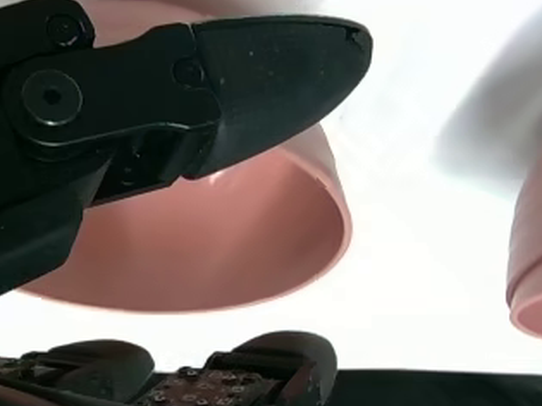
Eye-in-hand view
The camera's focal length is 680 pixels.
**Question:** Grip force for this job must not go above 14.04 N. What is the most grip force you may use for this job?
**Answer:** 14.04 N

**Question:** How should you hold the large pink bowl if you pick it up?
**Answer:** Pinch its thin rim gently between your fingers and keep it steady as you lift.

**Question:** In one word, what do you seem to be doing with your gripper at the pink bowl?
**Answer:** Grasping

**Question:** How far is point (444, 308) away from the bowl at (224, 226)?
**Answer:** Roughly 199 mm.

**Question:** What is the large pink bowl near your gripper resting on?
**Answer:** A white surface

